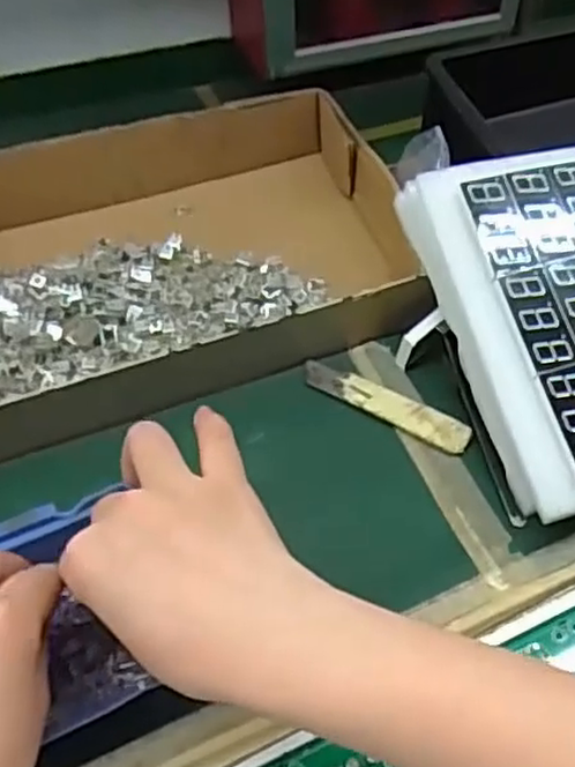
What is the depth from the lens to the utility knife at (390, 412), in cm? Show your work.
Opposite edges: (305, 363), (469, 445)
Actual span parallel to the image plane: about 10.9 cm
Span in the image = sqrt((469 - 305)^2 + (445 - 363)^2) = 183 px
Focal length: about 780 px
Depth = focal length * actual span / span in the image = 780 * 10.9 / 183 = 46.5 cm
